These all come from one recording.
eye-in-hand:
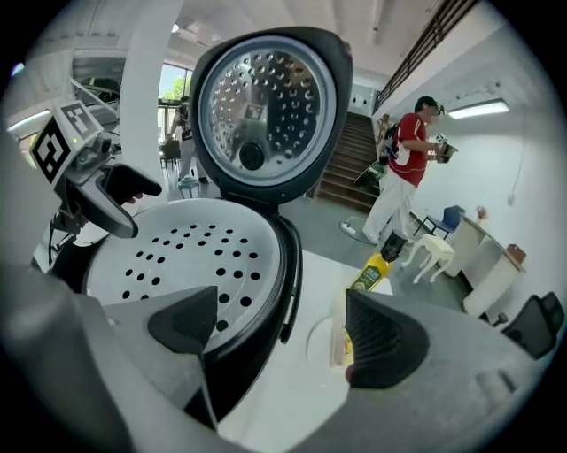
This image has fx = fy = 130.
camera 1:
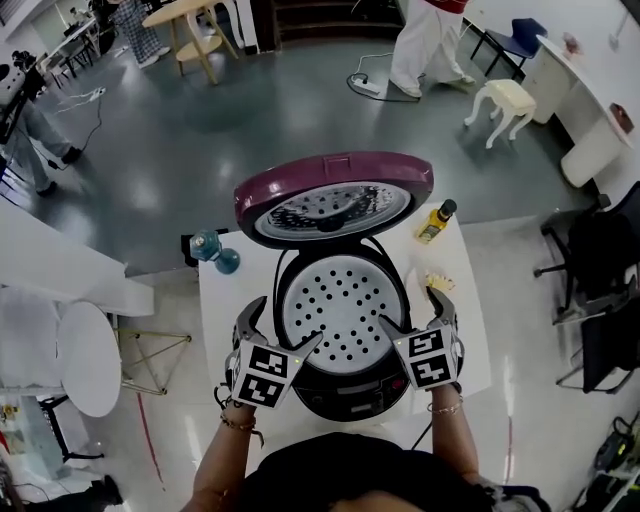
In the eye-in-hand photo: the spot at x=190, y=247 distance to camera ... 13.7 centimetres
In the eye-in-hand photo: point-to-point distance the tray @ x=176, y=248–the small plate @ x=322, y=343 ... 30.5 centimetres
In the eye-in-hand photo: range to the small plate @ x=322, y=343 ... 20.6 centimetres
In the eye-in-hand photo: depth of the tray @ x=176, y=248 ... 13.3 centimetres
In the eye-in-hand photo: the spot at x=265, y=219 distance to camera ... 19.0 centimetres
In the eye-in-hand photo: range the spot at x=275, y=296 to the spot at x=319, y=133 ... 19.2 centimetres
